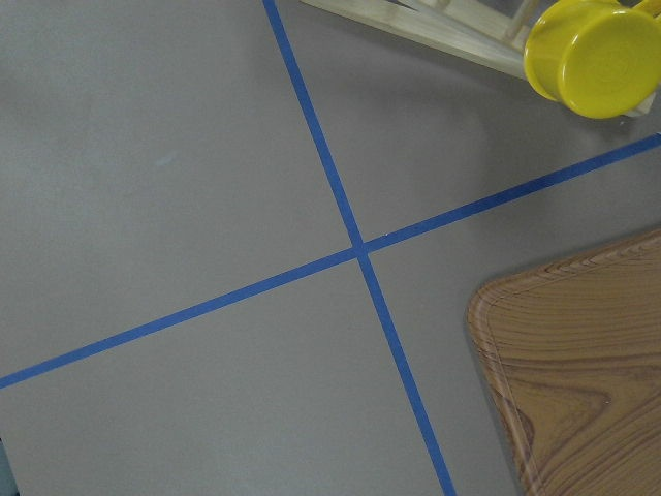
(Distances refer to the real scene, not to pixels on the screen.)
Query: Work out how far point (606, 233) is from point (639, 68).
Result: about 14.4 cm
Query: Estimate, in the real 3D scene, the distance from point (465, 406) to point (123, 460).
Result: about 32.2 cm
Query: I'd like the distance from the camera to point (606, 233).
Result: about 39.7 cm
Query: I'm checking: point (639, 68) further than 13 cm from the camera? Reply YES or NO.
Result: YES
